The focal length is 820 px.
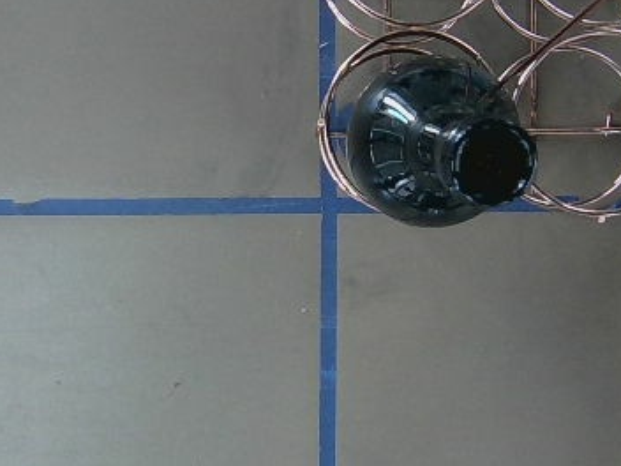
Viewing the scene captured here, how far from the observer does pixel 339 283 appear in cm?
49.7

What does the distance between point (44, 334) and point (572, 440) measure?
0.33m

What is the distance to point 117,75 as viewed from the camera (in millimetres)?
484

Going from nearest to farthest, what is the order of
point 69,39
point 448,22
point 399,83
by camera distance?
point 399,83 → point 448,22 → point 69,39

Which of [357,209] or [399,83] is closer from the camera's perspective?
[399,83]

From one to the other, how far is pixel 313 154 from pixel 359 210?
1.73 inches

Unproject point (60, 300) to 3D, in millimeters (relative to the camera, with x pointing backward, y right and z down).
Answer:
(-497, -152, 41)

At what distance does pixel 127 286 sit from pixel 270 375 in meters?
0.10

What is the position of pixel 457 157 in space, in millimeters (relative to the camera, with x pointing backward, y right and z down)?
(-237, 43, -22)

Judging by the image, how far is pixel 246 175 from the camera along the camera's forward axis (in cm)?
49.0

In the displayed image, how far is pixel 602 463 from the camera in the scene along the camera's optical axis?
0.51 m

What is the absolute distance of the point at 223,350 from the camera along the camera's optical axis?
0.50 meters

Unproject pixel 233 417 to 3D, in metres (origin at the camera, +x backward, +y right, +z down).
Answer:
(-0.504, -0.047, 0.113)

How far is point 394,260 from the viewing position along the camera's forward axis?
1.626 feet

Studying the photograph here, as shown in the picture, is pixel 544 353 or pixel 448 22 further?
pixel 544 353

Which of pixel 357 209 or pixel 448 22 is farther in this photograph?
pixel 357 209

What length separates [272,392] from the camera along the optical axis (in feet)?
1.65

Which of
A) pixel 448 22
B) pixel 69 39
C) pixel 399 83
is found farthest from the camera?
pixel 69 39

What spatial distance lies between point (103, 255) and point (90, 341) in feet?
0.18

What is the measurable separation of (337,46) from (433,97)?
177 mm

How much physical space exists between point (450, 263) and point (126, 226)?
0.649 feet

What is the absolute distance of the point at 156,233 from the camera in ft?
1.62

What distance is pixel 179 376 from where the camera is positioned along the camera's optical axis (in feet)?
1.65
